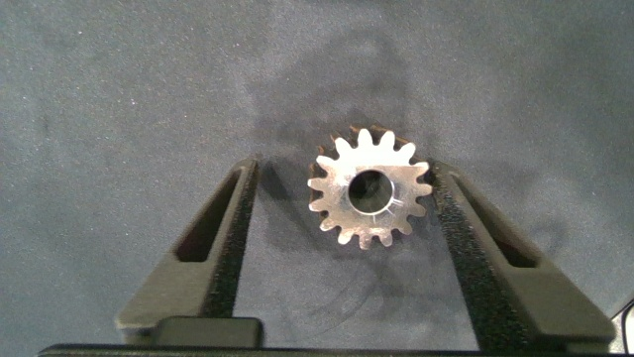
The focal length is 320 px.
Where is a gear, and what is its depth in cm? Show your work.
Pixel: (370, 187)
Opposite edges: (367, 129), (372, 239)
Span in pixels = √((372 − 367)² + (239 − 129)²) = 110 px
Actual span ≈ 3.8 cm
Depth = focal length × actual span / span in pixels = 320 × 3.8 / 110 = 11.1 cm
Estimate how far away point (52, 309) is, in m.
0.140
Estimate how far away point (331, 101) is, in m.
0.124
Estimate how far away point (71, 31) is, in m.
0.115
